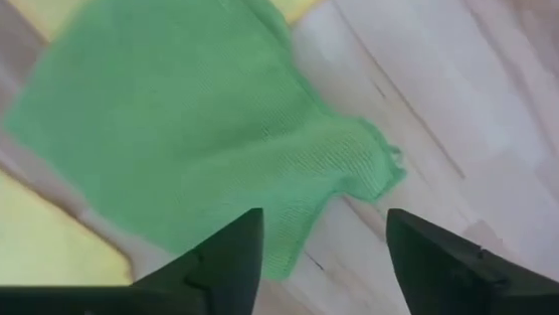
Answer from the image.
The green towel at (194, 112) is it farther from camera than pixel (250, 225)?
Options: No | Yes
Yes
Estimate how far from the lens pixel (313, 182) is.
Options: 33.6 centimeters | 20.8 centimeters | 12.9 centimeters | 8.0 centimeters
20.8 centimeters
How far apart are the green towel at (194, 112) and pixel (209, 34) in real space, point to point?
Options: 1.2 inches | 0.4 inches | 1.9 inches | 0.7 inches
1.9 inches
